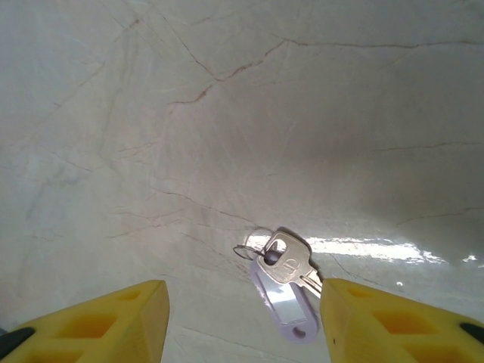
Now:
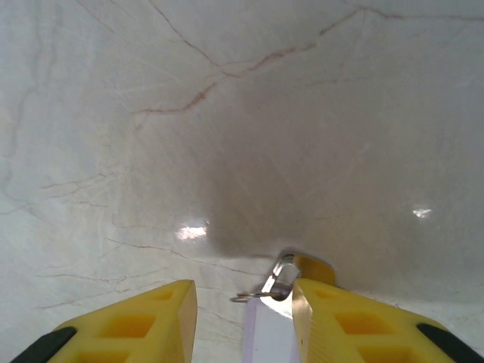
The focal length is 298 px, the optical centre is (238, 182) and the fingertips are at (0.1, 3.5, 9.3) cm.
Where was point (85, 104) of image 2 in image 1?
[145, 98]
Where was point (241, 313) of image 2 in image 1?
[227, 248]
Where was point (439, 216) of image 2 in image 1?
[343, 173]
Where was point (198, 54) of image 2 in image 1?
[202, 68]
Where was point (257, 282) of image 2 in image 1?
[236, 222]
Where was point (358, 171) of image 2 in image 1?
[290, 141]
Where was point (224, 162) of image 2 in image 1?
[216, 135]
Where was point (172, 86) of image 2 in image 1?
[189, 87]
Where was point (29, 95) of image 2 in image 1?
[118, 93]
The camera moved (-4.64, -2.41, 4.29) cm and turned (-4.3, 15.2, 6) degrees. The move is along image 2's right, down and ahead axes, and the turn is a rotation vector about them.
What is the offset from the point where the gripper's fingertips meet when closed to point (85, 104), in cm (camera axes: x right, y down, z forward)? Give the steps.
Match in image 1: (145, 98)
Lens distortion: small
Without the rotation = (145, 98) rotated by (4.3, -15.2, -6) degrees = (32, 76)
Shift in x = 32 − 85 = -53 px
Pixels from centre = 32 − 238 = -206 px
Depth = (focal length × move right − pixels from centre × move ahead) / shift = (298 × (-4.64) − (-206) × 4.29) / (-53) = (-1382.72 − (-883.74)) / (-53) = -498.98 / (-53) = 9.4 cm
Right of the camera = (x − centre x) × depth / focal length = (85 − 238) × 9.4 / 298 = -4.8 cm
Down from the camera = (y − centre y) × depth / focal length = (104 − 182) × 9.4 / 298 = -2.5 cm
From the fingertips = (right, down, depth) − fingertips = (-4.8, -2.5, 9.4) − (0.1, 3.5, 9.3) = (-4.9, -6.0, 0.1) cm
Would the fingertips close on that exact spot? no
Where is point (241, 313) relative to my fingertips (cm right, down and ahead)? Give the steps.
Match in image 1: (227, 248)
Lens distortion: small
Without the rotation = (227, 248) rotated by (4.3, -15.2, -6) degrees = (152, 232)
Shift in x = 152 − 241 = -89 px
Pixels from centre = 152 − 238 = -86 px
Depth = (focal length × move right − pixels from centre × move ahead) / shift = (298 × (-4.64) − (-86) × 4.29) / (-89) = (-1382.72 − (-368.94)) / (-89) = -1013.78 / (-89) = 11.4 cm
Right of the camera = (x − centre x) × depth / focal length = (241 − 238) × 11.4 / 298 = 0.1 cm
Down from the camera = (y − centre y) × depth / focal length = (313 − 182) × 11.4 / 298 = 5.0 cm
From the fingertips = (right, down, depth) − fingertips = (0.1, 5.0, 11.4) − (0.1, 3.5, 9.3) = (0.0, 1.5, 2.1) cm
Would the fingertips close on that exact spot? no
